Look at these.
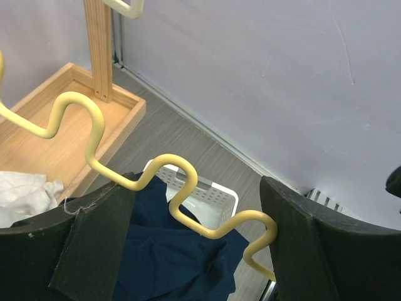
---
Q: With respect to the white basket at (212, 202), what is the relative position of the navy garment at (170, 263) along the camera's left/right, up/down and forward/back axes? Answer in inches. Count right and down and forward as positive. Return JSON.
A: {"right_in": -2.8, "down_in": 1.7, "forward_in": -8.7}
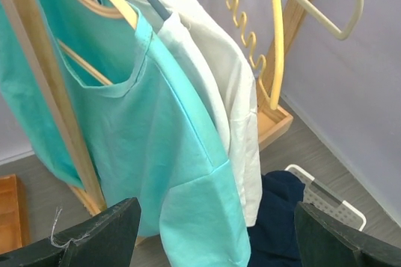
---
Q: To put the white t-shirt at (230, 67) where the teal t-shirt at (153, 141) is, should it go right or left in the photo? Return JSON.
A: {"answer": "left"}
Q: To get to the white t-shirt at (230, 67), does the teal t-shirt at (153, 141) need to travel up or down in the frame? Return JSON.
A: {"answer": "up"}
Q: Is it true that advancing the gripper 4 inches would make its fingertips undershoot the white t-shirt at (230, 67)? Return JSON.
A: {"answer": true}
